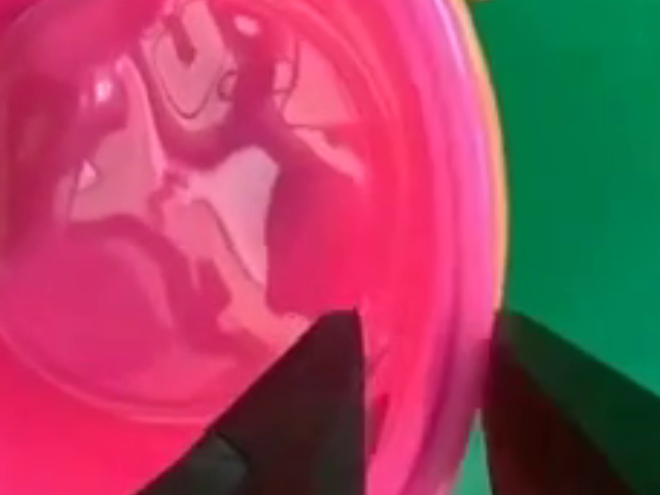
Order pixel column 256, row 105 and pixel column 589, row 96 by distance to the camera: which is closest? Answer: Pixel column 256, row 105
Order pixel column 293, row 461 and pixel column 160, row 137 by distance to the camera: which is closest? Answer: Pixel column 293, row 461
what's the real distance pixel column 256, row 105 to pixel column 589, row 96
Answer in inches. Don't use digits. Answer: Four inches
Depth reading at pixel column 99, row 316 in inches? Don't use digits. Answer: Seven inches
